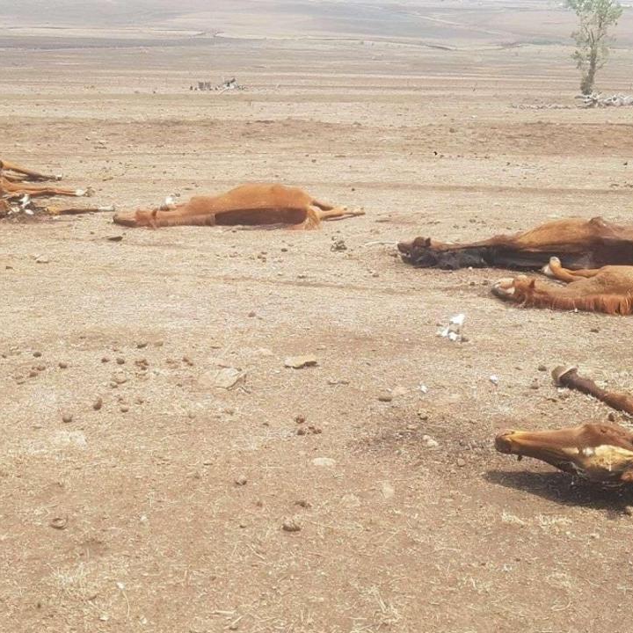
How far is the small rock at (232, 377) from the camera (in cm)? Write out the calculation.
Edge pixels: (213, 378), (245, 378)
True size ≈ 23.0 cm
Size in pixels = 245 − 213 = 32 px
Focal length ≈ 860 px
Distance = focal length × true size / size in pixels = 860 × 23.0 / 32 = 618.1 cm
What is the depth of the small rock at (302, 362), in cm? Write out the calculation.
Edge pixels: (283, 364), (317, 360)
True size ≈ 26.4 cm
Size in pixels = √((317 − 283)² + (364 − 360)²) = 34 px
Distance = focal length × true size / size in pixels = 860 × 26.4 / 34 = 667.8 cm
